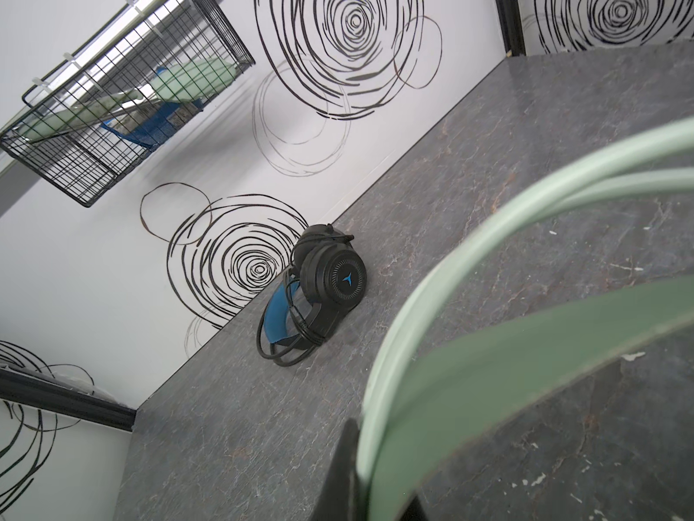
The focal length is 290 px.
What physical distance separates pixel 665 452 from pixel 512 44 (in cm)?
76.5

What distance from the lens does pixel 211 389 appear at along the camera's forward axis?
1.824 feet

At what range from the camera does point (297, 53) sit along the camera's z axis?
1.783ft

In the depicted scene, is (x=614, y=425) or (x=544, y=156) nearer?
(x=614, y=425)

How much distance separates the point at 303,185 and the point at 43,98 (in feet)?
1.269

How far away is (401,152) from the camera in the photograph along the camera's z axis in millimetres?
686

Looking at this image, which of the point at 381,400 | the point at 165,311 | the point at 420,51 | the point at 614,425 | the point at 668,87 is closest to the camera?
the point at 381,400

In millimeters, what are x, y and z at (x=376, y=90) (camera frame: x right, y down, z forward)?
(65, -334, 613)

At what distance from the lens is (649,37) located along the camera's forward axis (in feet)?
1.493

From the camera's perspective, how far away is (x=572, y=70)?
1.575 feet

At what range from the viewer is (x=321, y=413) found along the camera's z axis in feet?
1.253

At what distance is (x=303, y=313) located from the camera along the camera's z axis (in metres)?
0.443

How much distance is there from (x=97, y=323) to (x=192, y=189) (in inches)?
12.80

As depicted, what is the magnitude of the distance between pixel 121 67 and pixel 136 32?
51mm

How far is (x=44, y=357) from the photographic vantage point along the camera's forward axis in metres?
0.623

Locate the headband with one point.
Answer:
(541, 361)

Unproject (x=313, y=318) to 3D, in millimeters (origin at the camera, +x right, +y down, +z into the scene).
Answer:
(-45, 76, 407)
